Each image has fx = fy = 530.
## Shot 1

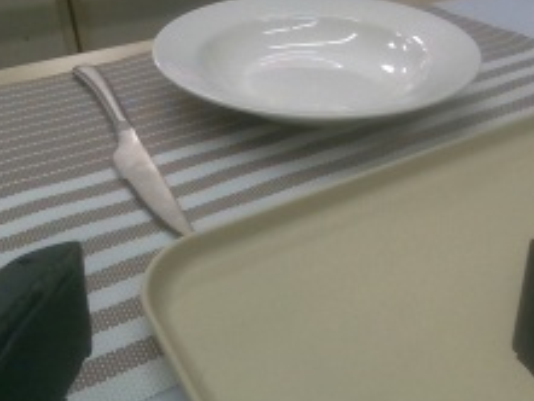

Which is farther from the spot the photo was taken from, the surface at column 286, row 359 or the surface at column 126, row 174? The surface at column 126, row 174
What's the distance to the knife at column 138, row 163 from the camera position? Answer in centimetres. 29.3 centimetres
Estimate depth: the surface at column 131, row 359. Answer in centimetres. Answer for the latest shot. 19.3 centimetres
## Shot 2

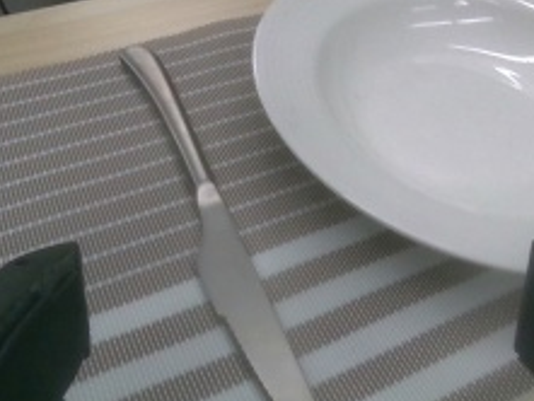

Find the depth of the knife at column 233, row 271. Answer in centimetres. 20.0 centimetres
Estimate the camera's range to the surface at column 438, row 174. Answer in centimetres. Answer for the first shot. 28.6 centimetres
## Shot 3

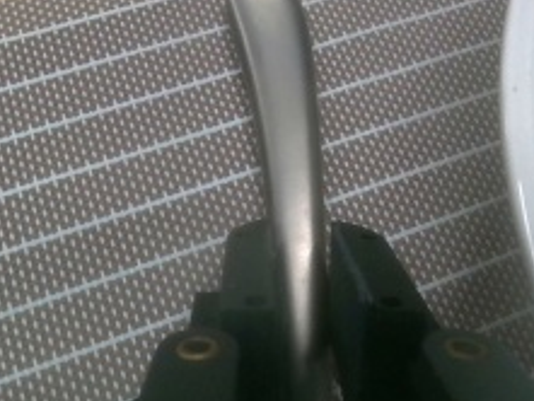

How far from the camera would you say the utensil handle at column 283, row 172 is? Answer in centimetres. 9.9 centimetres
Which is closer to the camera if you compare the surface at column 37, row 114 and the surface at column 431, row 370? The surface at column 431, row 370
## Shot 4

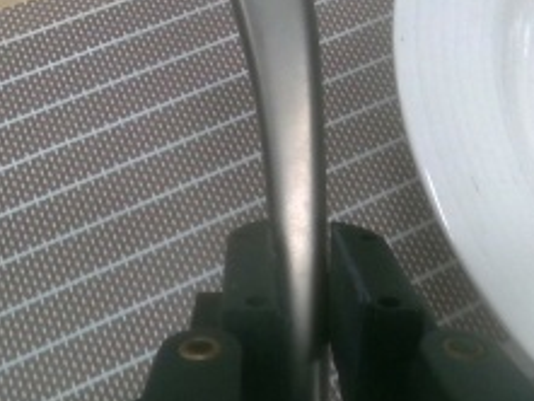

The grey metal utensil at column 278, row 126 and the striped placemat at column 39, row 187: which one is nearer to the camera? The grey metal utensil
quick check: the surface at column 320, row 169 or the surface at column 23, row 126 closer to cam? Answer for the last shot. The surface at column 320, row 169
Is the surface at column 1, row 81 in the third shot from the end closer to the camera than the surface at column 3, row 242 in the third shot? No
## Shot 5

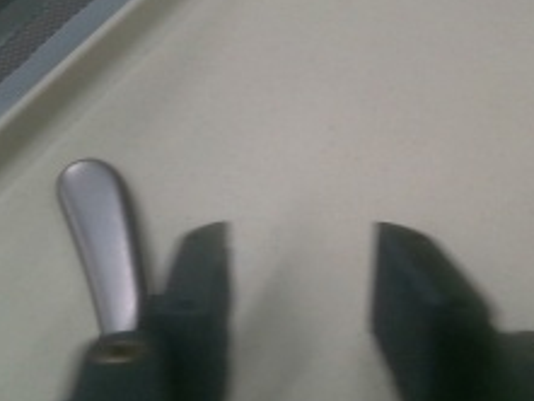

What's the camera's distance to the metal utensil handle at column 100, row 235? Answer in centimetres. 14.0 centimetres
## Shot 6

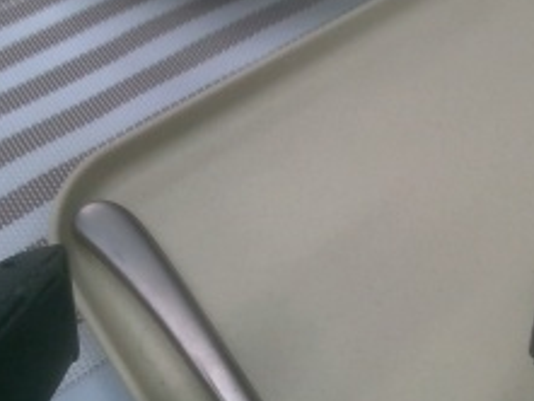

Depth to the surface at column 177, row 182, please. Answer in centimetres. 18.2 centimetres
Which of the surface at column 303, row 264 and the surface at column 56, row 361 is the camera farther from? The surface at column 303, row 264
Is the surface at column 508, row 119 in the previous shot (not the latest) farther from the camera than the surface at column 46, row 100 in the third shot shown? Yes
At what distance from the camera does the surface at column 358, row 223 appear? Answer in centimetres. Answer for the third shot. 11.0 centimetres
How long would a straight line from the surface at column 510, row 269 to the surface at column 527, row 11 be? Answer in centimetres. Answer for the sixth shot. 12.4 centimetres
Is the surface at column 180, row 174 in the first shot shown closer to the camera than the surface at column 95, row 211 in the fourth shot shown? No
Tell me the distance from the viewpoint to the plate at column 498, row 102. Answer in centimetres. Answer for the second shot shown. 27.3 centimetres
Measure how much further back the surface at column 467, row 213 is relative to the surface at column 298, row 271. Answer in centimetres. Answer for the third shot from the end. 2.0 centimetres
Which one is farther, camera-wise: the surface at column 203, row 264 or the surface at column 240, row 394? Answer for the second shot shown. The surface at column 203, row 264
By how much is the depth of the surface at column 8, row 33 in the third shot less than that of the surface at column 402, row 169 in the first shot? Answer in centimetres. 15.3 centimetres
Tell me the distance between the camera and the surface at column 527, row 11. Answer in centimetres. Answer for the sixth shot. 23.2 centimetres
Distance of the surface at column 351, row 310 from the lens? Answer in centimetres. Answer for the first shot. 21.0 centimetres
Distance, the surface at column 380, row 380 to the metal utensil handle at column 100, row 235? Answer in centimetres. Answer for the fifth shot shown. 8.2 centimetres
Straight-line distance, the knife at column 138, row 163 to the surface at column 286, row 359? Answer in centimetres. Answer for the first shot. 15.2 centimetres
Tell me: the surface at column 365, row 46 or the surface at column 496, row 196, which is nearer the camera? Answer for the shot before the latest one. The surface at column 496, row 196
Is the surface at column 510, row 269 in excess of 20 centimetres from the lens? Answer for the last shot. No
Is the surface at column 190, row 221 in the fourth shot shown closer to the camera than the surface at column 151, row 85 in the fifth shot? Yes
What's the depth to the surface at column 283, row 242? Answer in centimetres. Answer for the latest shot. 17.2 centimetres
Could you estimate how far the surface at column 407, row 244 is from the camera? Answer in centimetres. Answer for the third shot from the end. 14.4 centimetres
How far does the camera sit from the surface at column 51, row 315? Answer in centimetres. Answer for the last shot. 8.4 centimetres
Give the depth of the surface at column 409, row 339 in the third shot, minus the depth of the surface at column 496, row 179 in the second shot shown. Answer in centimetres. -16.4 centimetres
